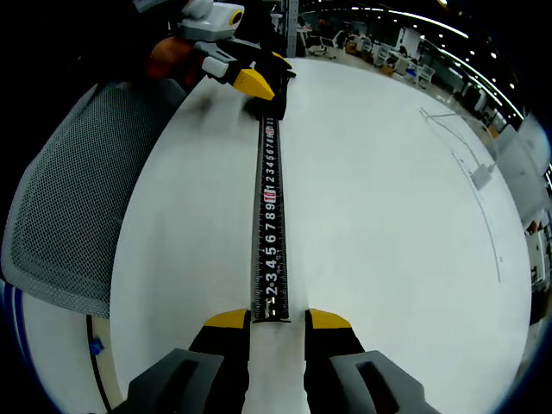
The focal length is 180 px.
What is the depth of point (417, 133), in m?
0.23
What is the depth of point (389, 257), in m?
0.14
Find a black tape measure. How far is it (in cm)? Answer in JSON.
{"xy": [271, 308], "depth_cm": 11.5}
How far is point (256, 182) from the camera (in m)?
0.17
